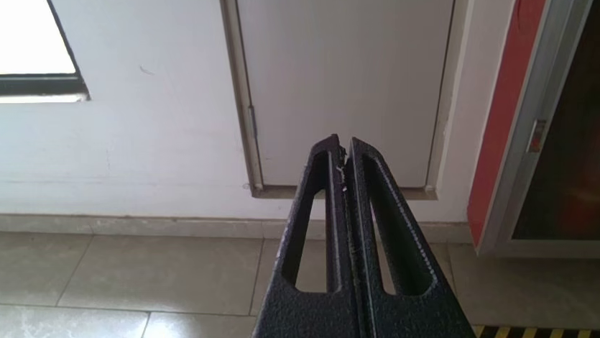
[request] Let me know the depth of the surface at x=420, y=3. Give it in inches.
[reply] Looks like 42.4 inches.
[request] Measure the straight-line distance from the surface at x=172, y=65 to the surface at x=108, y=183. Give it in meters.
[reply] ~0.511 meters
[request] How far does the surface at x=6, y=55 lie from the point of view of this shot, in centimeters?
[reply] The camera is 131.2 centimeters from the surface at x=6, y=55.
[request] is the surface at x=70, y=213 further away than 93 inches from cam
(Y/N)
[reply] N.
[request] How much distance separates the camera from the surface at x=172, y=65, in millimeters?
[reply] The surface at x=172, y=65 sits about 1201 millimeters away.
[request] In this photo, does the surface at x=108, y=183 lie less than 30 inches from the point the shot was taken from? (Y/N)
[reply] N.
